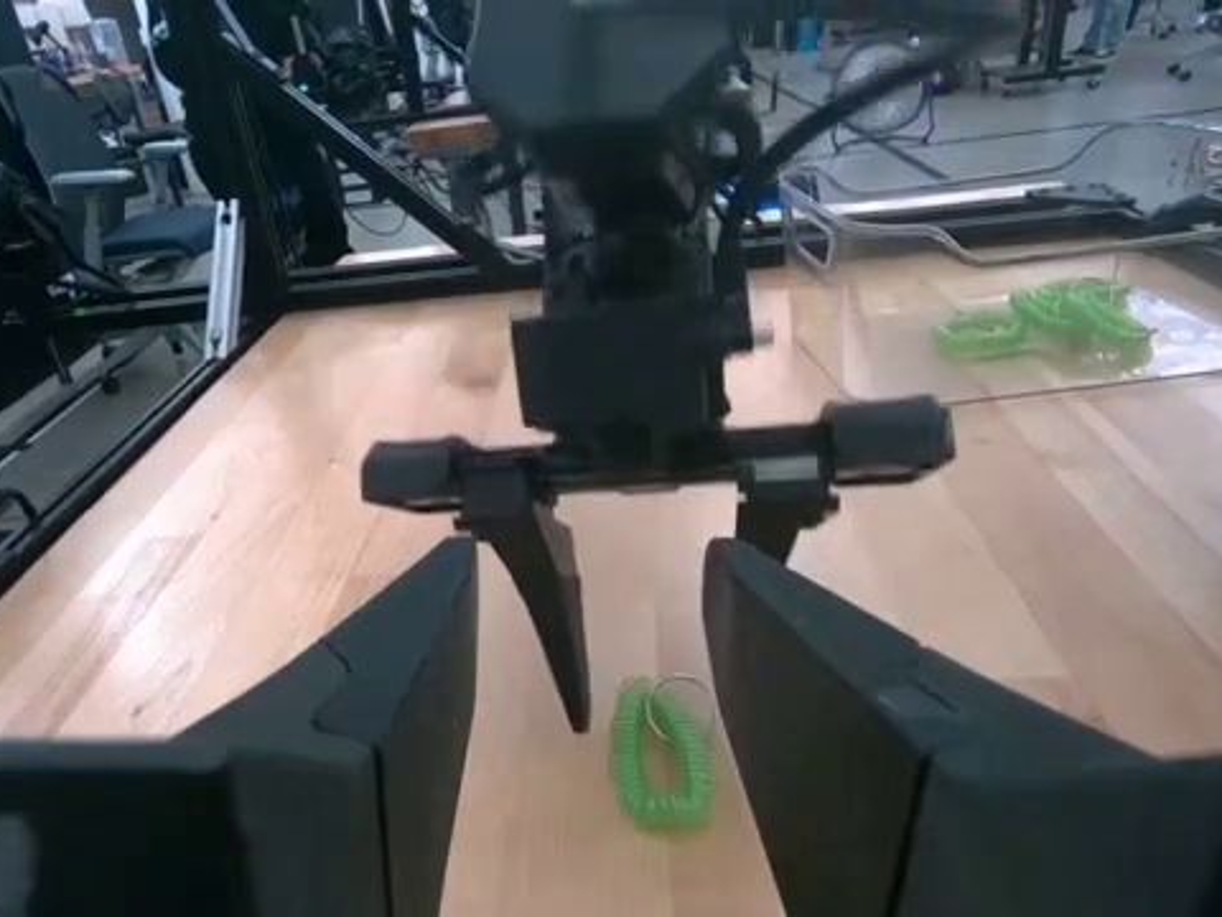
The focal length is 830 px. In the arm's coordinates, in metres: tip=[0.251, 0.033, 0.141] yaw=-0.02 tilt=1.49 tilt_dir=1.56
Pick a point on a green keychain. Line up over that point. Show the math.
Green keychain: pixel (660, 747)
Going straight down, the gripper lands: below the image
Offset right in the image ≈ 0.021 m
Offset up in the image ≈ 0.123 m
Image right, in the arm's axes = (cos(yaw), sin(yaw)) = (cos(-0.02), sin(-0.02)) = (1.000, -0.020)
Image up, in the arm's axes = (-sin(yaw), cos(yaw)) = (0.020, 1.000)
Move = offset right * image right + offset up * image up = 0.021 * (1.000, -0.020) + 0.123 * (0.020, 1.000) = (0.023, 0.123) m
Target = tip + move = (0.251, 0.033) + (0.023, 0.123) = (0.274, 0.156) m
Length of the move = sqrt(0.023^2 + 0.123^2) = 0.125 m
Lined up before moving (within 0.02 m)? 0.125 >= 0.02, so no
